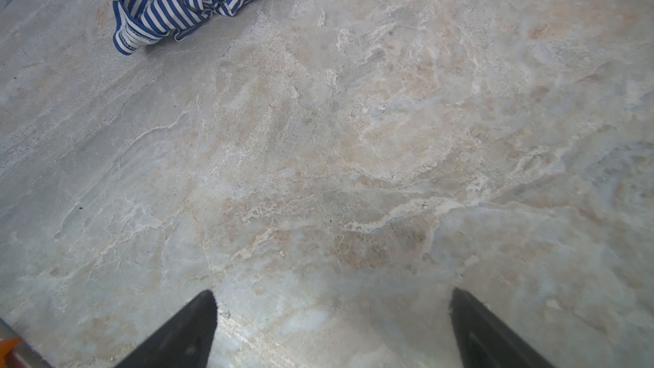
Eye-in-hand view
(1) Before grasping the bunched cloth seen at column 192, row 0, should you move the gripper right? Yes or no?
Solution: No.
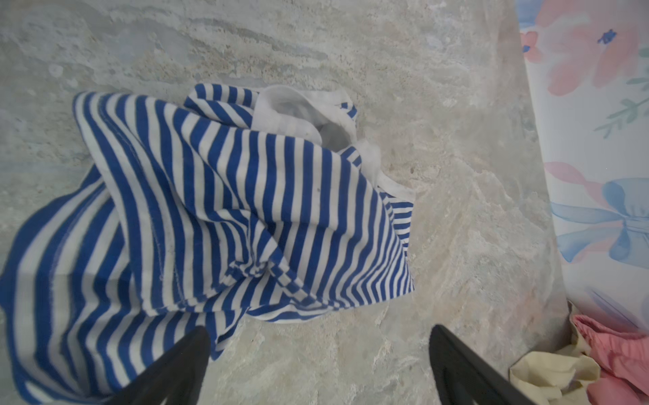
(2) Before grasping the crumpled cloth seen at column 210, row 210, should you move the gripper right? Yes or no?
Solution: No.
